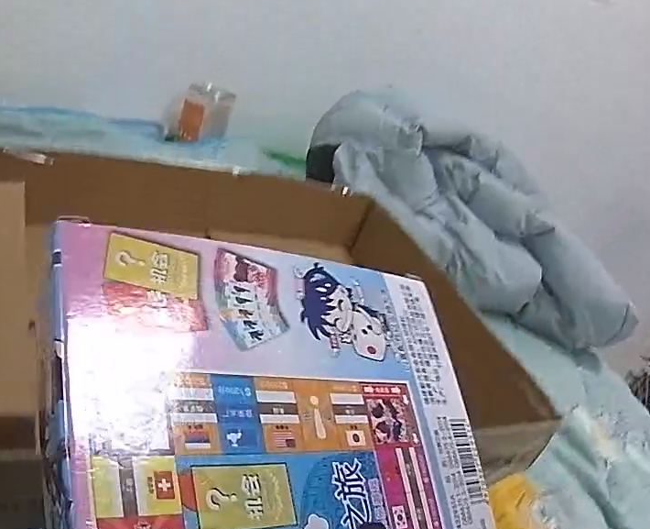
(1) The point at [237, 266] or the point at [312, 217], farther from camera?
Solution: The point at [312, 217].
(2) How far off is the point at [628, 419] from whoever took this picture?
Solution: 64.4 centimeters.
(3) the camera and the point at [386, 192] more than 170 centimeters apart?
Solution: No.
